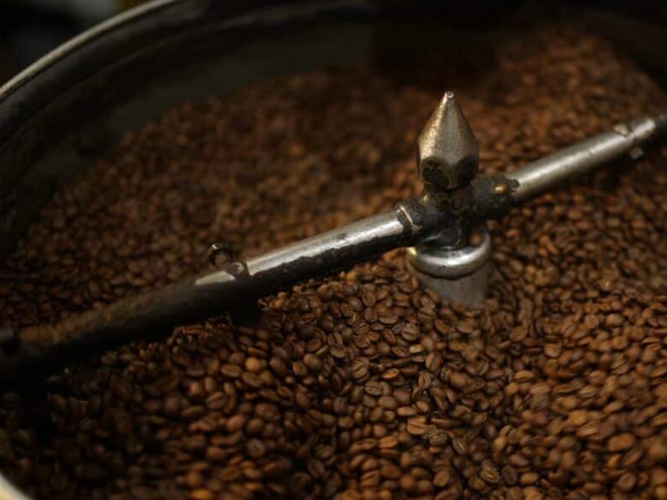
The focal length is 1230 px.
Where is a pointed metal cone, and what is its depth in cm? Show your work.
Position in the image: (448, 148)
Opposite edges: (448, 91), (448, 189)
Apparent span = 189 - 91 = 98 px
Physical span ≈ 5.1 cm
Depth = focal length * physical span / apparent span = 1230 * 5.1 / 98 = 64.0 cm
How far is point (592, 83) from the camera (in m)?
0.821
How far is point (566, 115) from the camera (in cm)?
79.1
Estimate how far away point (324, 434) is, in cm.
62.9
